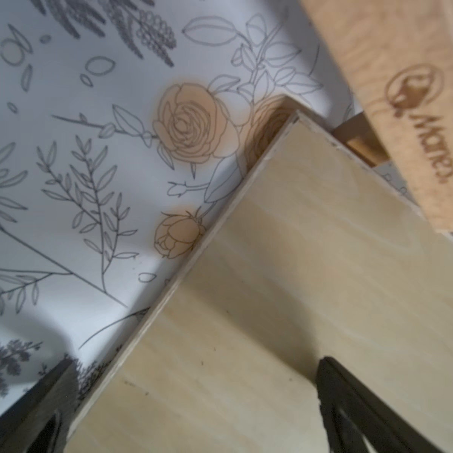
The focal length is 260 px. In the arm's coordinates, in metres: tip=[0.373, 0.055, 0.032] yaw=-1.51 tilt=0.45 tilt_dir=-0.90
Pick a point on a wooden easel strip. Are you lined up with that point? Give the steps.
Wooden easel strip: at (398, 43)
Going straight down, the gripper lands at: (184, 349)
Offset right in the picture ≈ 0.033 m
Offset up in the picture ≈ 0.093 m
Picture right, in the arm's axes = (cos(yaw), sin(yaw)) = (cos(-1.51), sin(-1.51)) = (0.061, -0.998)
Picture up, in the arm's axes = (-sin(yaw), cos(yaw)) = (0.998, 0.061)
Move = offset right · picture right + offset up · picture up = 0.033 · (0.061, -0.998) + 0.093 · (0.998, 0.061) = (0.095, -0.027) m
Target = tip + move = (0.373, 0.055) + (0.095, -0.027) = (0.468, 0.028) m
Length of the move = √(0.095² + (-0.027)²) = 0.099 m
Lined up (within 0.02 m)? 0.099 ≥ 0.02, so no
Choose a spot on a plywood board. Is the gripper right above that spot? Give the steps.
Plywood board: at (324, 271)
Going straight down, the gripper lands at: (184, 349)
Offset right in the picture ≈ 0.059 m
Offset up in the picture ≈ 0.027 m
Picture right, in the arm's axes = (cos(yaw), sin(yaw)) = (cos(-1.51), sin(-1.51)) = (0.061, -0.998)
Picture up, in the arm's axes = (-sin(yaw), cos(yaw)) = (0.998, 0.061)
Move = offset right · picture right + offset up · picture up = 0.059 · (0.061, -0.998) + 0.027 · (0.998, 0.061) = (0.031, -0.057) m
Target = tip + move = (0.373, 0.055) + (0.031, -0.057) = (0.404, -0.002) m
Length of the move = √(0.031² + (-0.057)²) = 0.065 m
Lined up (within 0.02 m)? 0.065 ≥ 0.02, so no
